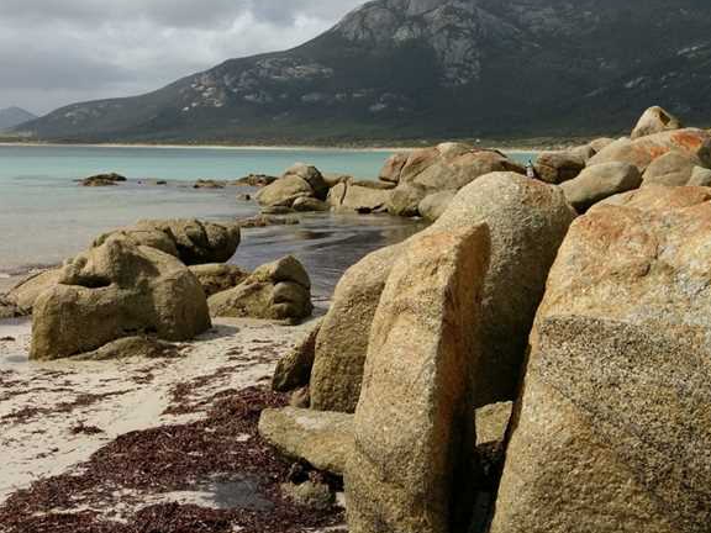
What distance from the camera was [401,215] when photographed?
49000mm

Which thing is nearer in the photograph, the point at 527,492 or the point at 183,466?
the point at 527,492

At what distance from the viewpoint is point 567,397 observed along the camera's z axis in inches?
229

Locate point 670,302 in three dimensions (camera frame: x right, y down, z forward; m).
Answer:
(2.26, 0.26, 5.93)

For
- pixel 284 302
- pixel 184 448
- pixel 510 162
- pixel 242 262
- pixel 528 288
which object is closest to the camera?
pixel 528 288

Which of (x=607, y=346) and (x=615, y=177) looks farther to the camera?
(x=615, y=177)

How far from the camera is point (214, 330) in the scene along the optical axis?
17223 mm

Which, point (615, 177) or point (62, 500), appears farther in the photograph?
point (615, 177)

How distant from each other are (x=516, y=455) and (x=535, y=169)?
4139 cm

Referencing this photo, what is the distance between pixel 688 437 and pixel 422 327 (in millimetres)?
2147

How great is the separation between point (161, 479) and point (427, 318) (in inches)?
165

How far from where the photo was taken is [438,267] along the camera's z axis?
6.91 m

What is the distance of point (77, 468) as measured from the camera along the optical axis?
9.55 metres

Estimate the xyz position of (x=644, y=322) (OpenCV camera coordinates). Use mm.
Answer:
(2040, 394, 5839)

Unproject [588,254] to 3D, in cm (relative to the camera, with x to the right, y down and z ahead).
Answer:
(190, -10, 672)

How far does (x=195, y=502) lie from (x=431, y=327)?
360 centimetres

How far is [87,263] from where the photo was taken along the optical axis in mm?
15975

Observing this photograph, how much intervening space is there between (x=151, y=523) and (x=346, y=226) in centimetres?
3484

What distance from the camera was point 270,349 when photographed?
15.3 m

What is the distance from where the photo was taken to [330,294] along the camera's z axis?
22889mm

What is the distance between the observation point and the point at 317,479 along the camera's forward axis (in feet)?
28.9

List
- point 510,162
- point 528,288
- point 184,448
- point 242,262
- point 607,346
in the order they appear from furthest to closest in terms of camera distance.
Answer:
1. point 510,162
2. point 242,262
3. point 184,448
4. point 528,288
5. point 607,346

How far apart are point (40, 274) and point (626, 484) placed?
20.4 meters
